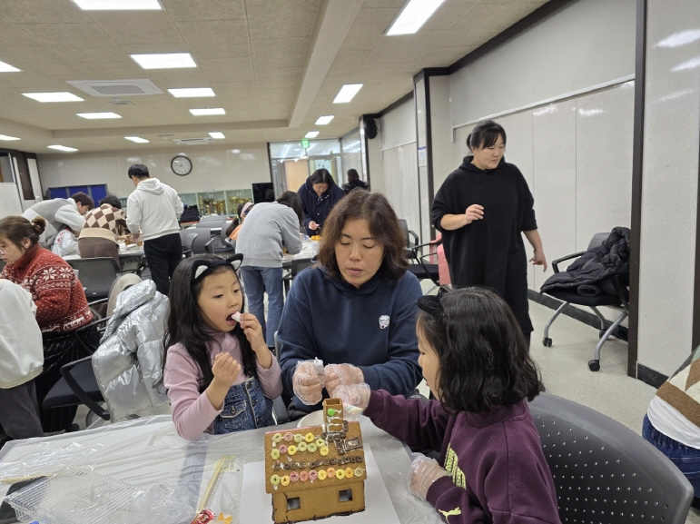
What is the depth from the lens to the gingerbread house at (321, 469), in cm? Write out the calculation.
Opposite edges: (325, 399), (324, 518)
Actual size across the line of sight ≈ 21.7 cm
Apparent size = √((325 − 324)² + (518 − 399)²) = 119 px
Focal length ≈ 460 px
Distance from the camera = focal length × actual size ÷ apparent size = 460 × 21.7 ÷ 119 = 83.9 cm
